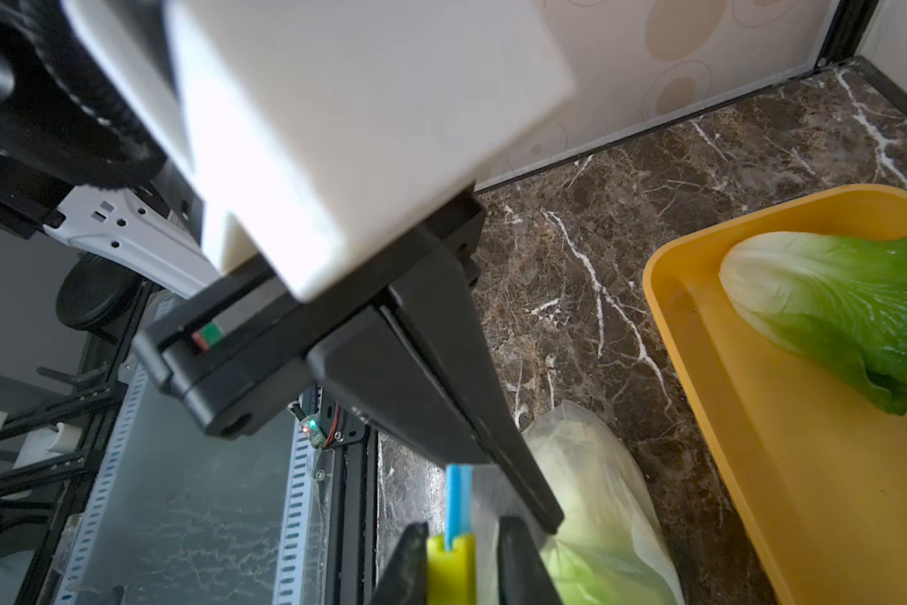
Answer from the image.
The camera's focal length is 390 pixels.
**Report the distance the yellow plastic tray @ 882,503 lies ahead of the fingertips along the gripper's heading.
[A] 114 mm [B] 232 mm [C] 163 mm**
C

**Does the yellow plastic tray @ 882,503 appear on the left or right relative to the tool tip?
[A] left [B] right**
B

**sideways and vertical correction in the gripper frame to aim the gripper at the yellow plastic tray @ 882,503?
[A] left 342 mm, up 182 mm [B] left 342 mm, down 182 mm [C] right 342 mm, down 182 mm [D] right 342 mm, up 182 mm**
C

